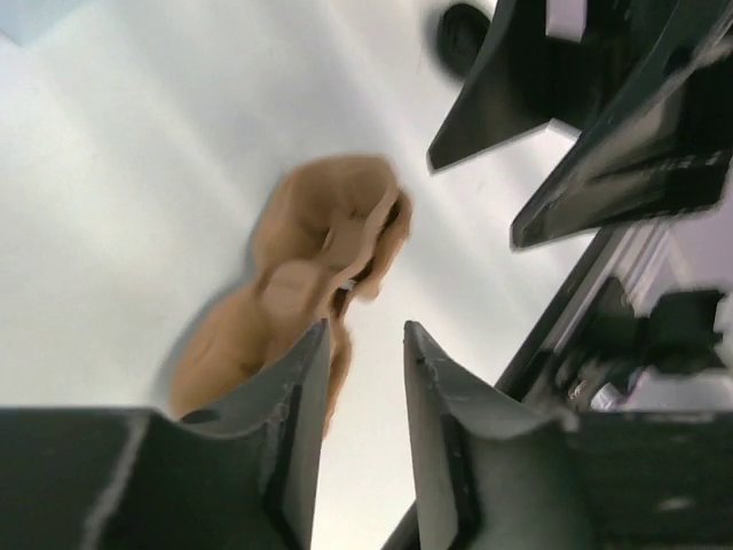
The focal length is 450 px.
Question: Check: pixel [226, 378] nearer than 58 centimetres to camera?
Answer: Yes

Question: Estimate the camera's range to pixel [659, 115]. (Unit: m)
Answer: 0.162

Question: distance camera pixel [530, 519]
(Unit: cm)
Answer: 4.0

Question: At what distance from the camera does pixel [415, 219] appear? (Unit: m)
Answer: 0.422

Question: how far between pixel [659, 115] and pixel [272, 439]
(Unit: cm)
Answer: 17.6

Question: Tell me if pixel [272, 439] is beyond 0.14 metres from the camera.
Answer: No

